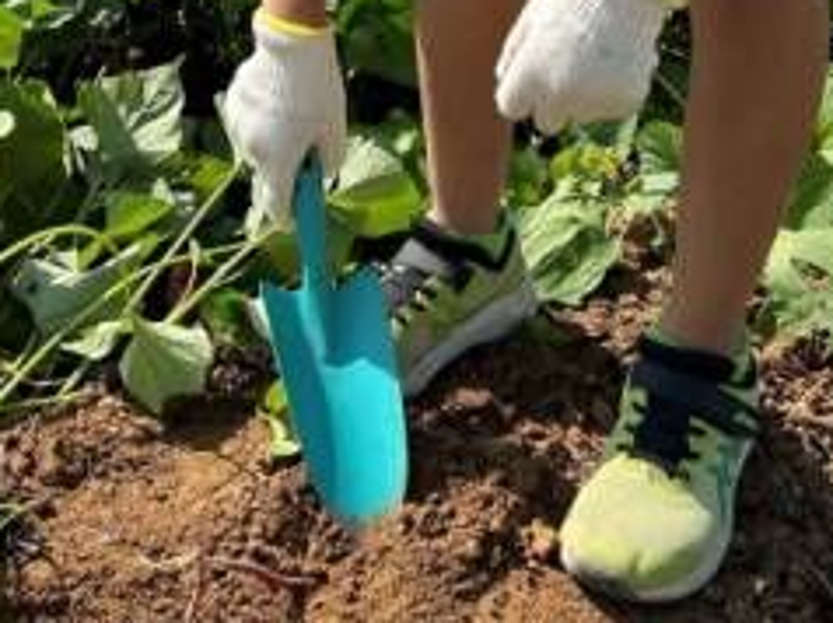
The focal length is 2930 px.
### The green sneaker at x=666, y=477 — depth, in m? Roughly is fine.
1.5 metres

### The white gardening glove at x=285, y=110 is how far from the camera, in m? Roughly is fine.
1.5 metres

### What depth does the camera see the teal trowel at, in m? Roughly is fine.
1.5 metres

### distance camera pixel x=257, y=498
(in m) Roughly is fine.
1.5 metres

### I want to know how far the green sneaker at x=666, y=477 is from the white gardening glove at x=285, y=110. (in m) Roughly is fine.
0.3 metres

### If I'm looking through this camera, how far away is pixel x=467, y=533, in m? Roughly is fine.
1.5 metres

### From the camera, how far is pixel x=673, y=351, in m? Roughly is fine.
1.5 metres

